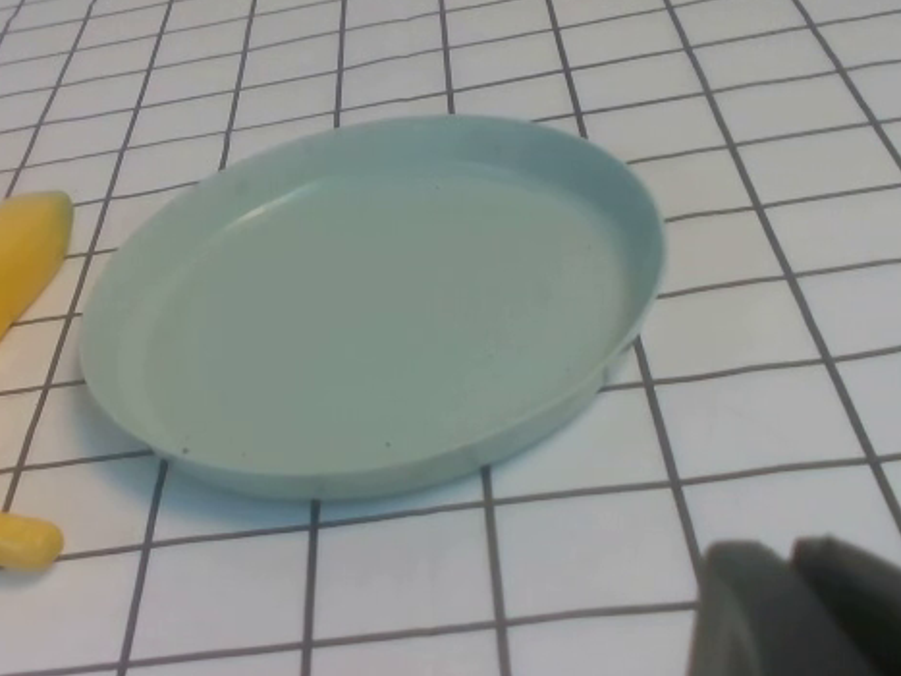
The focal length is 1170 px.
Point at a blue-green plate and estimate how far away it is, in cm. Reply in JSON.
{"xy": [381, 304], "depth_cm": 40.7}
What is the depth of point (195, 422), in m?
0.381
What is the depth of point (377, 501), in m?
0.341
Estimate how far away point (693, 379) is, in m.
0.352
